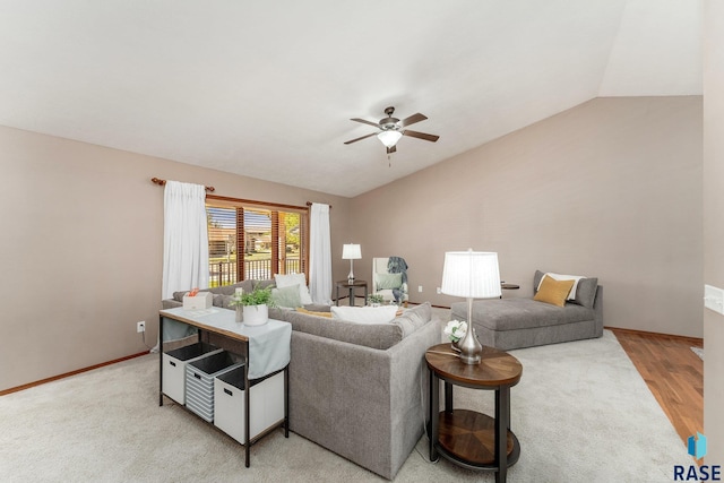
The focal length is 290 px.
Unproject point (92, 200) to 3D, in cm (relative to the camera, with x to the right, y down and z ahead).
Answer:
(-287, -43, 310)

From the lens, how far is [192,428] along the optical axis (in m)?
2.15

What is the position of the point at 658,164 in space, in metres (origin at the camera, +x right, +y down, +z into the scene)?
(4.08, -1.06, 4.00)

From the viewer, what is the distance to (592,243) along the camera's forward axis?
14.6ft

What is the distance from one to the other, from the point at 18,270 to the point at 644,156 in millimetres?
7411

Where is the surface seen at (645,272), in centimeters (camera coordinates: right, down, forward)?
(401, 43, 412)

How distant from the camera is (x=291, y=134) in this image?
3.66 meters

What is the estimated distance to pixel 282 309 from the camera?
2.30 m

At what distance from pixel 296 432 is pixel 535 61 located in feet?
13.7

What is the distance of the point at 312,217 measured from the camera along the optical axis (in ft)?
19.1

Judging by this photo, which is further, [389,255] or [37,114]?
[389,255]

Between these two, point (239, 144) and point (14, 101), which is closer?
point (14, 101)

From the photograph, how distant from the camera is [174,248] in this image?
3688 mm

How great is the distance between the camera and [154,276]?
358 centimetres

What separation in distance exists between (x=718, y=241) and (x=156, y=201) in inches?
189

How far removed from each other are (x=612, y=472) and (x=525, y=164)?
438cm

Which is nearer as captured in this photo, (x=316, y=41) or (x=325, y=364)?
(x=325, y=364)

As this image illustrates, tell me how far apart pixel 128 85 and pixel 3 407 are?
2833 mm

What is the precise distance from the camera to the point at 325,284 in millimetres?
5977

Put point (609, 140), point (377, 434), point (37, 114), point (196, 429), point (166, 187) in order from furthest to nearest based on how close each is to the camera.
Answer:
1. point (609, 140)
2. point (166, 187)
3. point (37, 114)
4. point (196, 429)
5. point (377, 434)

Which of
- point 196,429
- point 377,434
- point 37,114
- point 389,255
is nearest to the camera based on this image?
point 377,434

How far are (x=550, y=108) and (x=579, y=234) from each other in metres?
1.99

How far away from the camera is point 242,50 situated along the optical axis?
2205 millimetres
